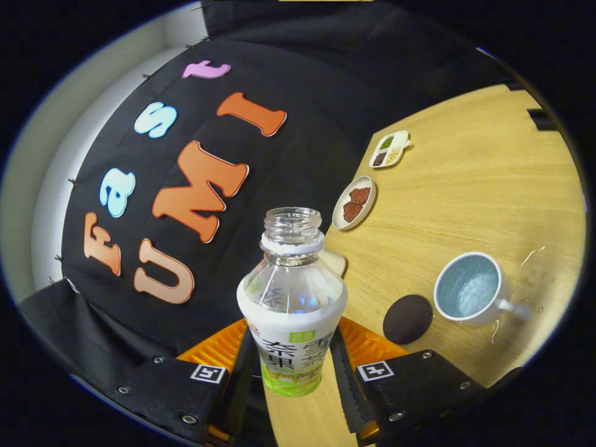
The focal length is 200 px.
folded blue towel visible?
nope
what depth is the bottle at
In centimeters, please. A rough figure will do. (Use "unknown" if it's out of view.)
9
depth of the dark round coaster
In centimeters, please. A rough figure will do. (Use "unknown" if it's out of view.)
26
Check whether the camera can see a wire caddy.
nope
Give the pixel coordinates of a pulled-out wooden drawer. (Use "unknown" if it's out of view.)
unknown
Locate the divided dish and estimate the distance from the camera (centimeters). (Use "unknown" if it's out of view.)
(390, 149), 58 cm
